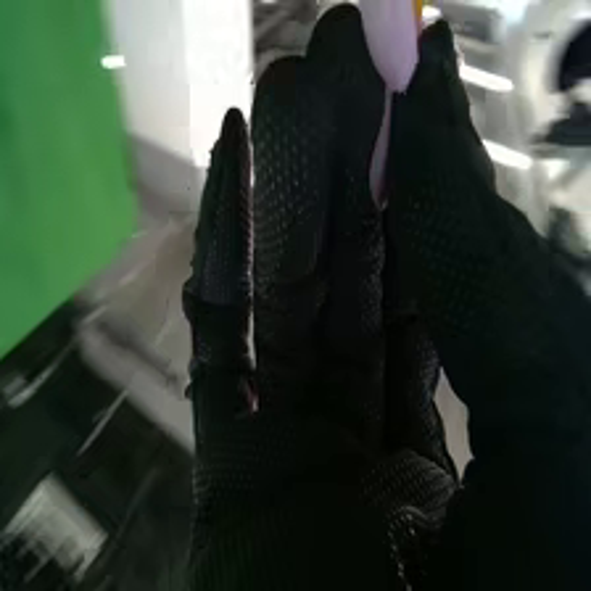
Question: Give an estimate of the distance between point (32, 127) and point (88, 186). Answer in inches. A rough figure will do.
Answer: 8 inches

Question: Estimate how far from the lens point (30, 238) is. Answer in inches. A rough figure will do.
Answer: 38 inches

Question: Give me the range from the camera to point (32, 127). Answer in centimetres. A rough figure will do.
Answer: 91 centimetres

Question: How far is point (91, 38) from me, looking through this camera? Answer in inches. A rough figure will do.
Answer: 37 inches

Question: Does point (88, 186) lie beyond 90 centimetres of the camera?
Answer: yes

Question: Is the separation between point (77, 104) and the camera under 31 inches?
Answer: no

